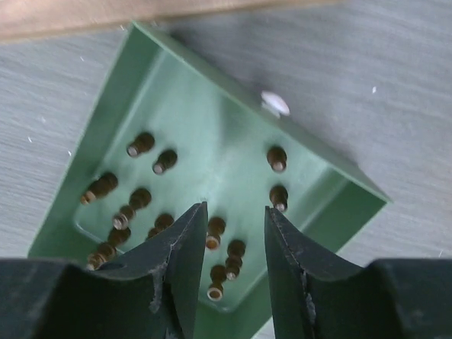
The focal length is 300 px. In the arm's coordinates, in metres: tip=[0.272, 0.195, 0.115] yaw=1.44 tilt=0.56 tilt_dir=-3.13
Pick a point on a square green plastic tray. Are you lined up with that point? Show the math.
Square green plastic tray: at (223, 125)
Where the gripper would land: (246, 162)
Error right in the image ≈ -0.018 m
Error up in the image ≈ 0.030 m
Image right, in the arm's axes = (cos(yaw), sin(yaw)) = (cos(1.44), sin(1.44)) = (0.130, 0.991)
Image up, in the arm's axes = (-sin(yaw), cos(yaw)) = (-0.991, 0.130)
Move = error right × image right + error up × image up = -0.018 × (0.130, 0.991) + 0.030 × (-0.991, 0.130) = (-0.032, -0.014) m
Goal = tip + move = (0.272, 0.195) + (-0.032, -0.014) = (0.240, 0.181) m
Length of the move = √((-0.032)² + (-0.014)²) = 0.035 m
Lined up (within 0.02 m)? 0.035 ≥ 0.02, so no
